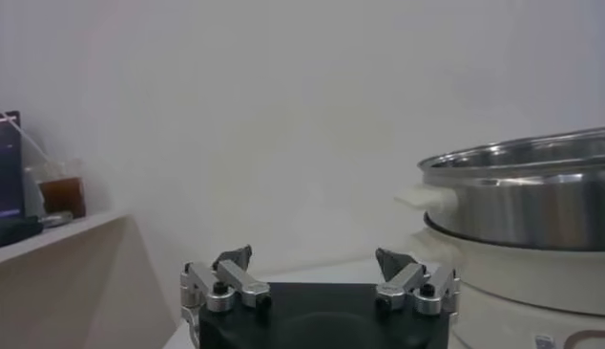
Can you tell if the spot at (218, 246) is closer to the camera than the spot at (490, 230)?
No.
How far is the spot at (47, 244) from where the picture was taken? Roughly is fine.
21 inches.
Can you tell how far the spot at (261, 210) is from the camera? Roughly is fine.
29 inches.
What's the distance from my viewpoint to the spot at (503, 324)? Roughly is fine.
13 inches.
How far from the spot at (503, 324) is the spot at (539, 108)? Roughly is fine.
21 inches.
How far away does the spot at (64, 177) sit from the point where this was shot? Roughly is fine.
26 inches.
